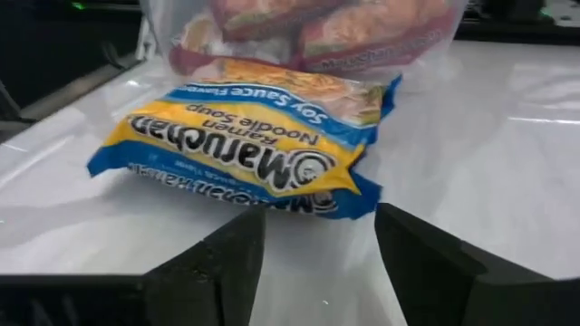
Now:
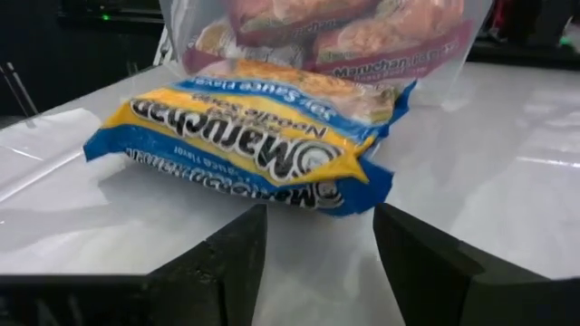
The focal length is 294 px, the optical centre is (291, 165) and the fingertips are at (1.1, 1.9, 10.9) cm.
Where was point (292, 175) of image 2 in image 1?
[290, 186]
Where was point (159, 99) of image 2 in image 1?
[155, 113]
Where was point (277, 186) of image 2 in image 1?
[277, 196]
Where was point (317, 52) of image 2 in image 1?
[304, 46]
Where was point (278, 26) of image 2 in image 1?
[264, 20]
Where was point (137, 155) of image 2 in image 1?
[139, 169]
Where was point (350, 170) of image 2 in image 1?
[343, 184]
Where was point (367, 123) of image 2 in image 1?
[357, 125]
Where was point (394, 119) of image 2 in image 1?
[383, 117]
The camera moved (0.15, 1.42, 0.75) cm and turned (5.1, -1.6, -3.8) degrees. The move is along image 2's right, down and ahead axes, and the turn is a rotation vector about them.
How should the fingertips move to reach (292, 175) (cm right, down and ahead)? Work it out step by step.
In image 1: (290, 186)
Lens distortion: small
Corrected for the turn = (290, 186) rotated by (-5.1, 1.6, 3.8) degrees = (296, 213)
Disparity in y = 213 - 175 = 38 px
Pixels from centre = 213 - 165 = 48 px
Depth = (focal length × move down - pixels from centre × move ahead) / disparity = (294 × 1.42 - 48 × 0.75) / 38 = (417.48 - 36) / 38 = 381.48 / 38 = 10.0 cm
Right of the camera = (x - centre x) × depth / focal length = (292 - 291) × 10.0 / 294 = 0.0 cm
Down from the camera = (y - centre y) × depth / focal length = (175 - 165) × 10.0 / 294 = 0.3 cm
Offset = (right, down, depth) - fingertips = (0.0, 0.3, 10.0) - (1.1, 1.9, 10.9) = (-1.1, -1.6, -0.9) cm
Between the fingers? maybe
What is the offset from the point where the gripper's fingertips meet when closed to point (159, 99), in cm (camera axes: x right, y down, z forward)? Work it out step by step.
In image 1: (155, 113)
Lens distortion: small
Corrected for the turn = (155, 113) rotated by (-5.1, 1.6, 3.8) degrees = (169, 132)
Disparity in y = 132 - 99 = 33 px
Pixels from centre = 132 - 165 = -33 px
Depth = (focal length × move down - pixels from centre × move ahead) / disparity = (294 × 1.42 - (-33) × 0.75) / 33 = (417.48 - (-24.75)) / 33 = 442.23 / 33 = 13.4 cm
Right of the camera = (x - centre x) × depth / focal length = (159 - 291) × 13.4 / 294 = -6.0 cm
Down from the camera = (y - centre y) × depth / focal length = (99 - 165) × 13.4 / 294 = -3.0 cm
Offset = (right, down, depth) - fingertips = (-6.0, -3.0, 13.4) - (1.1, 1.9, 10.9) = (-7.1, -4.9, 2.5) cm
Between the fingers? no
